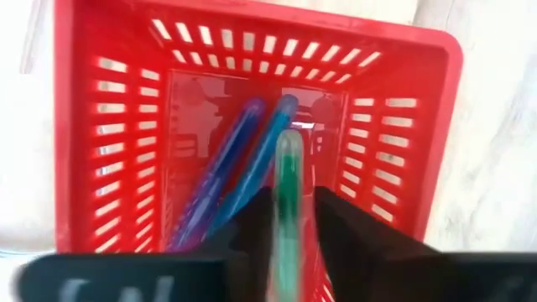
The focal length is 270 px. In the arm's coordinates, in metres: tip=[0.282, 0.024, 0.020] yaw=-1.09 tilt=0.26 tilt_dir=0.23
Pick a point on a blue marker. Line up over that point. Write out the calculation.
Blue marker: at (258, 168)
Spot straight below the gripper: (295, 201)
Error right in the picture ≈ -0.015 m
Error up in the picture ≈ 0.010 m
Picture right, in the arm's axes = (cos(yaw), sin(yaw)) = (cos(-1.09), sin(-1.09)) = (0.462, -0.887)
Picture up, in the arm's axes = (-sin(yaw), cos(yaw)) = (0.887, 0.462)
Move = error right × picture right + error up × picture up = -0.015 × (0.462, -0.887) + 0.010 × (0.887, 0.462) = (0.002, 0.018) m
Target = tip + move = (0.282, 0.024) + (0.002, 0.018) = (0.284, 0.042) m
Distance to move = √(0.002² + 0.018²) = 0.018 m
Lined up to begin with (within 0.02 m)? 0.018 < 0.02, so yes
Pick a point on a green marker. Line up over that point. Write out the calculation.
Green marker: at (294, 195)
Spot straight below the gripper: (295, 201)
Error right in the picture ≈ -0.001 m
Error up in the picture ≈ 0.003 m
Picture right, in the arm's axes = (cos(yaw), sin(yaw)) = (cos(-1.09), sin(-1.09)) = (0.462, -0.887)
Picture up, in the arm's axes = (-sin(yaw), cos(yaw)) = (0.887, 0.462)
Move = error right × picture right + error up × picture up = -0.001 × (0.462, -0.887) + 0.003 × (0.887, 0.462) = (0.002, 0.002) m
Target = tip + move = (0.282, 0.024) + (0.002, 0.002) = (0.284, 0.026) m
Distance to move = √(0.002² + 0.002²) = 0.003 m
Lined up to begin with (within 0.02 m)? 0.003 < 0.02, so yes
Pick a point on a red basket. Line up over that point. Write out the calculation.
Red basket: at (370, 71)
Spot straight below the gripper: (295, 201)
Error right in the picture ≈ 0.028 m
Error up in the picture ≈ 0.051 m
Picture right, in the arm's axes = (cos(yaw), sin(yaw)) = (cos(-1.09), sin(-1.09)) = (0.462, -0.887)
Picture up, in the arm's axes = (-sin(yaw), cos(yaw)) = (0.887, 0.462)
Move = error right × picture right + error up × picture up = 0.028 × (0.462, -0.887) + 0.051 × (0.887, 0.462) = (0.058, -0.001) m
Target = tip + move = (0.282, 0.024) + (0.058, -0.001) = (0.340, 0.023) m
Distance to move = √(0.058² + (-0.001)²) = 0.058 m
Lined up to begin with (within 0.02 m)? 0.058 ≥ 0.02, so no
